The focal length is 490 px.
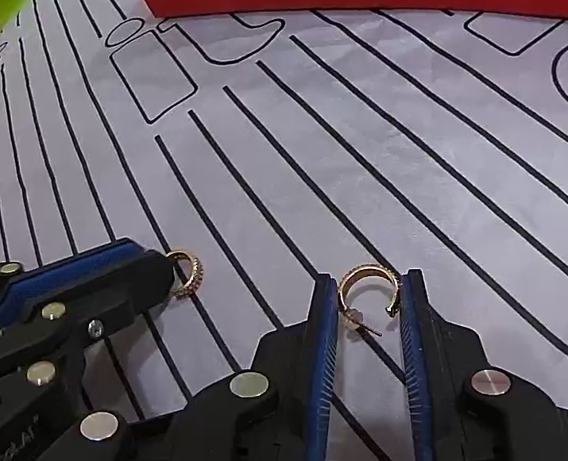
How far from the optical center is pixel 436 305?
135 millimetres

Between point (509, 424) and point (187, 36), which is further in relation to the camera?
point (187, 36)

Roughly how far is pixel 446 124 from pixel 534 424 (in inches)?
4.71

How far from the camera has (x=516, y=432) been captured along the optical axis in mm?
64

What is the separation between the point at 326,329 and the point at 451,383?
1.17 inches

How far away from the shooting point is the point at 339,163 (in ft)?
0.553

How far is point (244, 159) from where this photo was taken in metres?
0.184

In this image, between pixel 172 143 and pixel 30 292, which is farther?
pixel 172 143

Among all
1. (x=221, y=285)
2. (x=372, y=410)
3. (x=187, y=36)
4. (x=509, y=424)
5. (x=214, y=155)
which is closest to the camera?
(x=509, y=424)

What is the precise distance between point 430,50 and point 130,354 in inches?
6.28

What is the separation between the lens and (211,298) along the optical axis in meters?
0.160

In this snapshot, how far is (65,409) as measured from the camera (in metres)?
0.092

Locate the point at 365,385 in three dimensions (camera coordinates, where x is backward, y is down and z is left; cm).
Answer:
(-13.1, 4.3, -2.1)

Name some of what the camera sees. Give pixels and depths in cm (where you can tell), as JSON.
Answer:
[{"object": "striped sheet", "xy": [527, 192], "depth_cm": 13.9}, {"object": "gold hoop earring", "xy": [366, 289]}]

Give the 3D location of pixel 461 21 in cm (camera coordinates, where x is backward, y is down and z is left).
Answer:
(-18.0, -8.6, -7.2)

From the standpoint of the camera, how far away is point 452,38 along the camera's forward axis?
0.178 metres

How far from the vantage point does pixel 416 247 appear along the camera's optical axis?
0.474 ft

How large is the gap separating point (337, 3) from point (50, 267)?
0.161m
